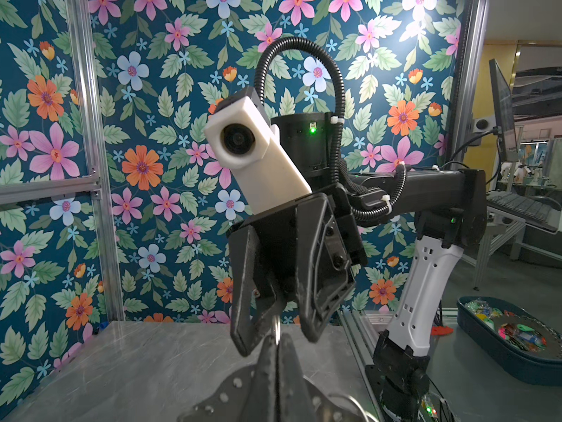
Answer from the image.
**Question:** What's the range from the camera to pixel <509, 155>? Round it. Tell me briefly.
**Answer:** About 22 inches from the camera.

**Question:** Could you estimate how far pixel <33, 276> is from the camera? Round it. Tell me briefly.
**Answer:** 20 inches or so.

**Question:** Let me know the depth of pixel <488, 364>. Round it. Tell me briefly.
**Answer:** Depth: 23 inches.

